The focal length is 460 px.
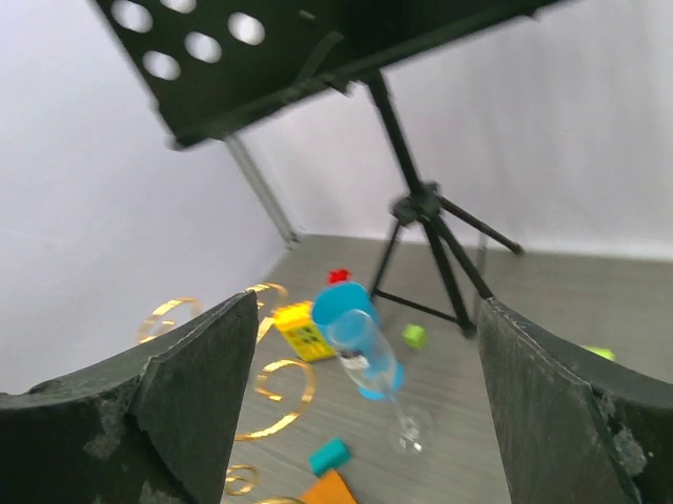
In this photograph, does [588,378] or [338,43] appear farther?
[338,43]

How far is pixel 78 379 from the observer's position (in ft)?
0.276

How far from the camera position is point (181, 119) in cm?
44.3

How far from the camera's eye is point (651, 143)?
0.560 metres

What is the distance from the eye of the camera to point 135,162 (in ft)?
2.928

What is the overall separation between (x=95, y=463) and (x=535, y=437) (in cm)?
8.2

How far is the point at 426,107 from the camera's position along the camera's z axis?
0.720 m

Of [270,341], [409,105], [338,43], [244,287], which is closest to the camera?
[338,43]

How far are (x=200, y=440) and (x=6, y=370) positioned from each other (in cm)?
84.2

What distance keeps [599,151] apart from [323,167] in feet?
1.736

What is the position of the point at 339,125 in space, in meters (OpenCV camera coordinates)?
(0.007, -0.237, 0.854)

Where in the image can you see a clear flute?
(361,340)

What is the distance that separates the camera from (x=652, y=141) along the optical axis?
559mm

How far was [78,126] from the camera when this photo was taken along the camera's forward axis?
32.15 inches

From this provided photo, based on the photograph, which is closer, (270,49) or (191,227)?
(270,49)

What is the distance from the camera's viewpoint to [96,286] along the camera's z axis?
860 millimetres

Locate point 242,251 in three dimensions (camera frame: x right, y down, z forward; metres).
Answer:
(-0.219, -0.001, 1.094)
